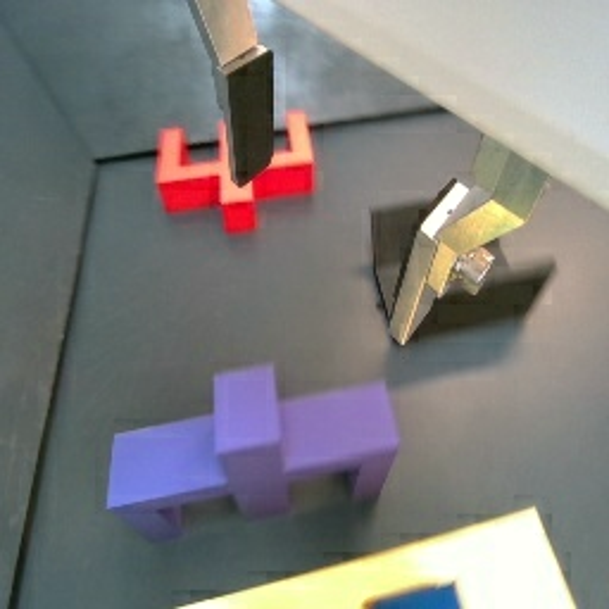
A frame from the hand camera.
**Question:** What's the camera depth reading for the spot at pixel (312, 553)? Give it in metres. Round it.
**Answer:** About 0.24 metres.

**Question:** How far into the scene is the spot at pixel (455, 215), counting from the camera? Give it in metres. Round it.
**Answer:** About 0.10 metres.

**Question:** What's the depth of the spot at pixel (336, 260) in this frame? Give it in metres. Round it.
**Answer:** About 0.35 metres.

**Question:** Is the spot at pixel (146, 141) located more distant from the camera compared to the spot at pixel (46, 379)?
**Answer:** Yes.

**Question:** Please report the distance between the lens and the spot at pixel (467, 327). Give it in metres. Round it.
**Answer:** About 0.31 metres.

**Question:** Camera distance of the spot at pixel (576, 358)? Give it in metres. Round it.
**Answer:** About 0.30 metres.

**Question:** Determine the distance from the spot at pixel (467, 327) to the spot at pixel (312, 553). Give it in metres. Round it.
**Answer:** About 0.18 metres.

